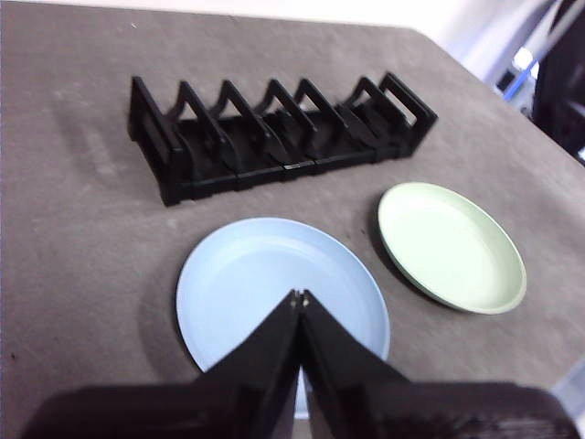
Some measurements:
In the real scene, the point at <320, 56> and the point at <540, 91> are separated by 1061 mm, point to point.
The straight-line distance between the point at <551, 69> and the point at <358, 32> is 879 mm.
The point at <468, 53> sits deeper in the scene than the point at <355, 93>, by 717 mm.
The depth offset of the point at <551, 69> relative to the point at <553, 267> is 825 mm.
Of the point at <320, 56> and the point at <540, 91>, nearest the camera position is the point at <320, 56>.
The point at <358, 32> sits 925 mm from the camera.
The vector from the point at <553, 267> to the point at <355, 93> has a length of 380 mm.
